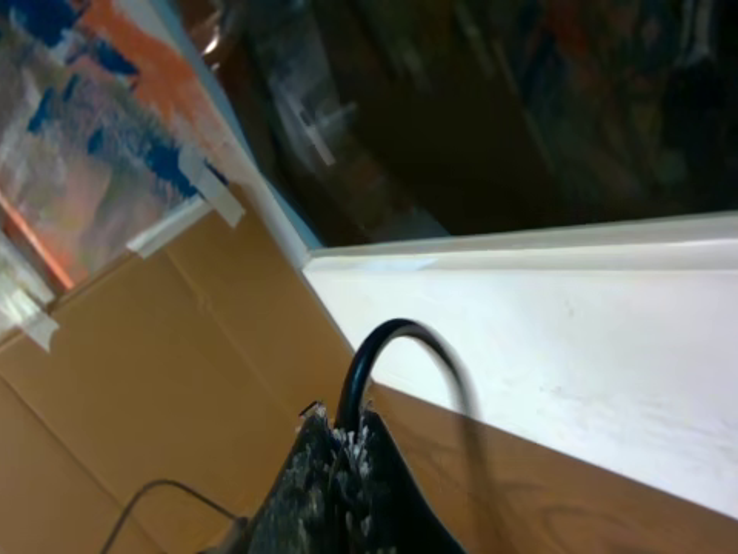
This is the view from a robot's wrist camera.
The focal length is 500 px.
Question: Of the spot at pixel (563, 502) and the spot at pixel (378, 379), which has the smaller depth?
Answer: The spot at pixel (563, 502).

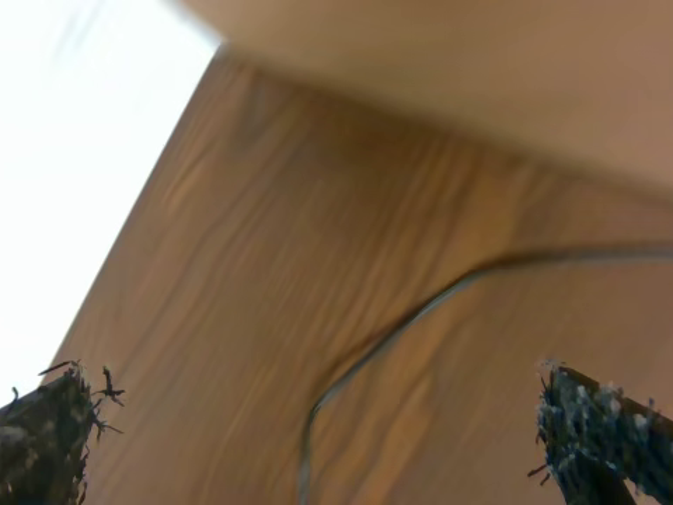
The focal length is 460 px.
Question: Of the spot at pixel (513, 234) and the spot at pixel (485, 68), which has the smaller depth?
Answer: The spot at pixel (485, 68).

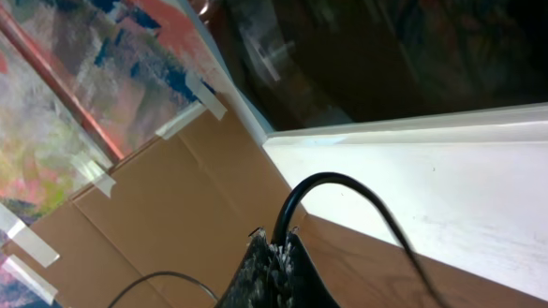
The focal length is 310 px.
Question: Of the spot at pixel (491, 73) and the spot at pixel (528, 162), which has the smaller depth?
Answer: The spot at pixel (528, 162).

